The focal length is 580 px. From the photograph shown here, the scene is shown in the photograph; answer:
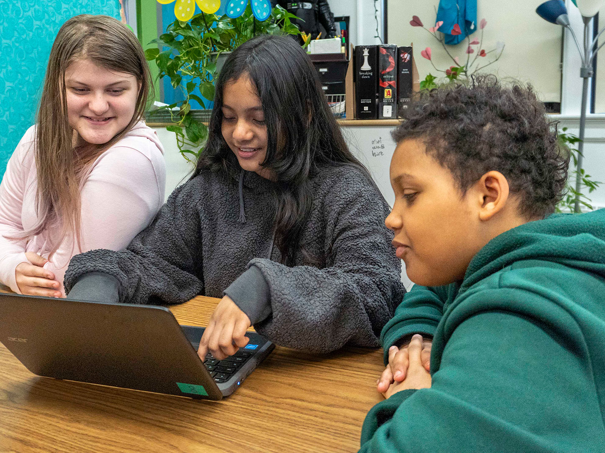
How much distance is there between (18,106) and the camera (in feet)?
7.81

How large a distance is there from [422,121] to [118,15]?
2744 millimetres

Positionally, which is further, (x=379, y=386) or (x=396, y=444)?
(x=379, y=386)

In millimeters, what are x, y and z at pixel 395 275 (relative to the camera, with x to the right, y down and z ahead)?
(149, 79, 930)

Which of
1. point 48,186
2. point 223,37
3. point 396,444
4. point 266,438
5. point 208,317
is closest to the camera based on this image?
point 396,444

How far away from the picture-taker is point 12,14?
7.62 ft

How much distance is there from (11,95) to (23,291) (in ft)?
5.03

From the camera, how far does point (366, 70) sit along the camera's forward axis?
2298mm

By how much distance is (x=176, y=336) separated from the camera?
1.88 feet

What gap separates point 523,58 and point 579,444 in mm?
3316

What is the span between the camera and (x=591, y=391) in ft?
1.50

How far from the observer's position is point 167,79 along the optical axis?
3058 mm

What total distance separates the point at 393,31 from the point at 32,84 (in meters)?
2.19

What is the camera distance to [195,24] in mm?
2081

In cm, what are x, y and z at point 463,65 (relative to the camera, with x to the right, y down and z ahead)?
(95, -96, 346)

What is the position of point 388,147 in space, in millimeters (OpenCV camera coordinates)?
(326, -302, 2209)

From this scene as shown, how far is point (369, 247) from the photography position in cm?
94

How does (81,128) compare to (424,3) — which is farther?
(424,3)

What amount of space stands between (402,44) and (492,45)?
553mm

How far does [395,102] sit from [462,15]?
1397 mm

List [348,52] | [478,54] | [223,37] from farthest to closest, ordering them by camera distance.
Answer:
[478,54] → [348,52] → [223,37]

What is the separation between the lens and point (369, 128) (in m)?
2.23

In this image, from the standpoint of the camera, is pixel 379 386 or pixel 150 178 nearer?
pixel 379 386
